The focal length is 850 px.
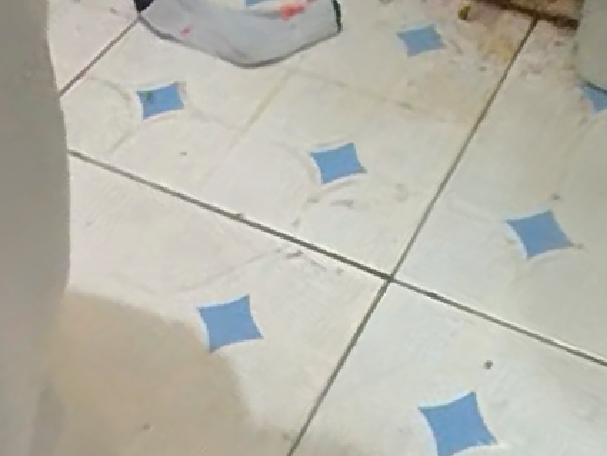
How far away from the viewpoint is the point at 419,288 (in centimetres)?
53.2

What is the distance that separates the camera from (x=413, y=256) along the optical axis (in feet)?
1.782

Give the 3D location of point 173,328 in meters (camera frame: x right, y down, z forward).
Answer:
(-0.078, 0.060, 0.517)

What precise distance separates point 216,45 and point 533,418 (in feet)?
1.273

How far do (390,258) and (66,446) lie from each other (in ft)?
0.735

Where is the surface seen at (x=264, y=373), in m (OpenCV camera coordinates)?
(-0.023, 0.085, 0.501)

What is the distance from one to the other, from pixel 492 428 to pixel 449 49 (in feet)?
1.066

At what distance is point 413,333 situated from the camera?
513 mm

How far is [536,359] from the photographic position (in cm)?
49.6

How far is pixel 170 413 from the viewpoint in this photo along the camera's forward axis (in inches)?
19.27

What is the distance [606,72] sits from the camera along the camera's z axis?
65.8 cm

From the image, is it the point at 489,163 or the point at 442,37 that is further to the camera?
the point at 442,37

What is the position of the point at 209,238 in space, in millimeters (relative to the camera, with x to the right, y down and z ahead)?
(-62, 7, 566)

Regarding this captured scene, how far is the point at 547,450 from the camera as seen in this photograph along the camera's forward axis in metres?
0.458

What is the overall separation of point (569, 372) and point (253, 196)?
0.234m

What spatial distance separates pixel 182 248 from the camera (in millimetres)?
559

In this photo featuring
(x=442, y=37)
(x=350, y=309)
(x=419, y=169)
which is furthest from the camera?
(x=442, y=37)

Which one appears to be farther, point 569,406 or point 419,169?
point 419,169

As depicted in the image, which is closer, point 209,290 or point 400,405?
point 400,405

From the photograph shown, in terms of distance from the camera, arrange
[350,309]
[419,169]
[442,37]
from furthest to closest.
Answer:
[442,37]
[419,169]
[350,309]

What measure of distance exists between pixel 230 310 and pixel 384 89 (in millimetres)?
227

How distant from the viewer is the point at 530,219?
0.555 meters

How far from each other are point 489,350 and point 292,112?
0.242 meters
